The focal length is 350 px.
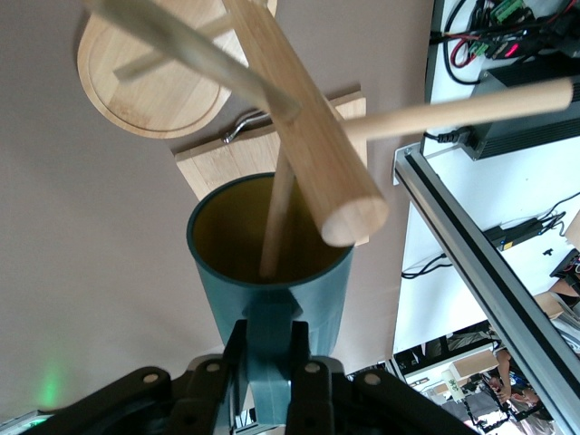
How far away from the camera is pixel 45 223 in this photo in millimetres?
442

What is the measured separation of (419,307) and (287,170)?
1.11m

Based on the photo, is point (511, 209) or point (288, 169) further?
point (511, 209)

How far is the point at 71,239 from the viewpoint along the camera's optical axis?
47.6cm

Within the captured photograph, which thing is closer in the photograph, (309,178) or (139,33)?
(139,33)

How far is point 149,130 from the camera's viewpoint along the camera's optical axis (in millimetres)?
376

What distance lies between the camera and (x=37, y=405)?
2.807ft

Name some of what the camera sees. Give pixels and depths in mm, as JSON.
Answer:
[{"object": "peg", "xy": [278, 208], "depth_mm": 157}]

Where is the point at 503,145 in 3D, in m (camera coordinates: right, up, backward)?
(0.308, 0.111, -0.510)

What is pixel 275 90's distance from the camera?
12.0 centimetres

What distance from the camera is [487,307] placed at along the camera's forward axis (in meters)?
0.40

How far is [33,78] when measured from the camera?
315 mm

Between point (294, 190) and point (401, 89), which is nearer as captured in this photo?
point (294, 190)

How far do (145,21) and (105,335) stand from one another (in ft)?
2.48

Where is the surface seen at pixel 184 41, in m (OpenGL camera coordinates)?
(-0.027, 0.045, -0.087)

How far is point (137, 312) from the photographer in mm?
664

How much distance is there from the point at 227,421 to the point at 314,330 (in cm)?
7.3

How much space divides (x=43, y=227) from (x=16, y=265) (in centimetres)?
8.8
